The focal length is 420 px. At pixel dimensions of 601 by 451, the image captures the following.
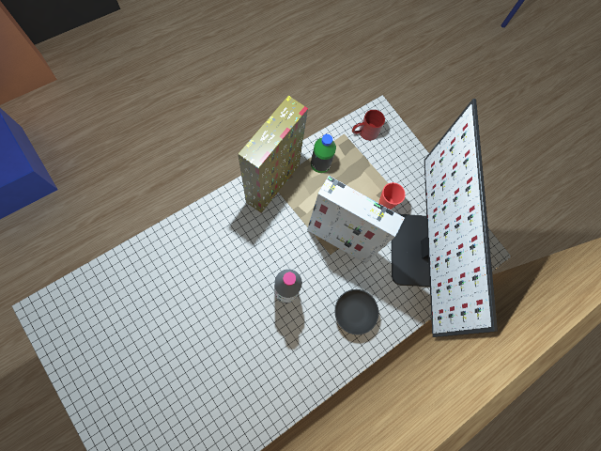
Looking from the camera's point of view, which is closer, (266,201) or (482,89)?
(266,201)

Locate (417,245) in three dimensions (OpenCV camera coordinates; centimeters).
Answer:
(35.4, 6.1, 124.1)

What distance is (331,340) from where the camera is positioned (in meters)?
1.154

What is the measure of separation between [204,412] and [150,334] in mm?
246

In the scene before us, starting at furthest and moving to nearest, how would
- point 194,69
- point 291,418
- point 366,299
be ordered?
point 194,69
point 366,299
point 291,418

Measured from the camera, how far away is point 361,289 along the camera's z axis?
3.823 ft

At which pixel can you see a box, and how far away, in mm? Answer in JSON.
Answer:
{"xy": [272, 153], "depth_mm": 966}

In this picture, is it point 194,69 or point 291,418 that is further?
point 194,69

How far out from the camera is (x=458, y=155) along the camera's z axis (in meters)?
0.988

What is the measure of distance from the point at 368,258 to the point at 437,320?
0.247 metres

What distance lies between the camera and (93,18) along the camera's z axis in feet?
6.966

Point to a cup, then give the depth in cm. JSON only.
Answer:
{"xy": [392, 194], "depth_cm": 126.7}

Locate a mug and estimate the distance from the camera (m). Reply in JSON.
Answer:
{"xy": [373, 120], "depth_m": 1.339}

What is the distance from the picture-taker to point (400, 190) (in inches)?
48.04

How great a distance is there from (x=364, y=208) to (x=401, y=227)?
13.73 inches

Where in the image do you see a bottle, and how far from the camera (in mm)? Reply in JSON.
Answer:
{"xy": [287, 286], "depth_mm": 1002}

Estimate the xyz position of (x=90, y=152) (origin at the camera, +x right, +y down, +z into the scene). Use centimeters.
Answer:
(-95.1, -33.0, 193.3)

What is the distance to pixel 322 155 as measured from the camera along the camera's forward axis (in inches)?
46.70

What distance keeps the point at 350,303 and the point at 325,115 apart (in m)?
1.182

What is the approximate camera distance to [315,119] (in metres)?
2.065

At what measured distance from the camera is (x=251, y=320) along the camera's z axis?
1.155m
